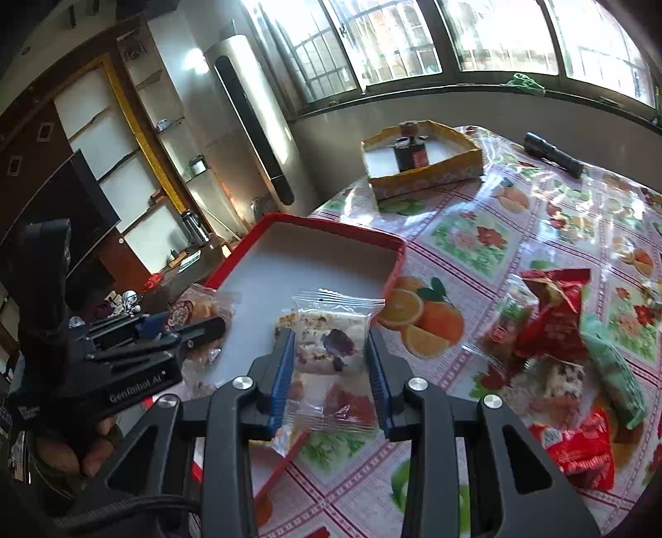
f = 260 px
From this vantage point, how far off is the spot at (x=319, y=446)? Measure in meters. About 0.175m from the camera.
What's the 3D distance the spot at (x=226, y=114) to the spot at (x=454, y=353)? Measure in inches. The distance is about 85.2in.
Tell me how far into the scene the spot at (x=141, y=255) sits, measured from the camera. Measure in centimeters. 163.5cm.
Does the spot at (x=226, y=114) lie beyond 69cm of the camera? Yes
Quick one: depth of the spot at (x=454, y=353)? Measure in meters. Maybe 0.196m.
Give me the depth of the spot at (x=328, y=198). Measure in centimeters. Close to 225.3cm.
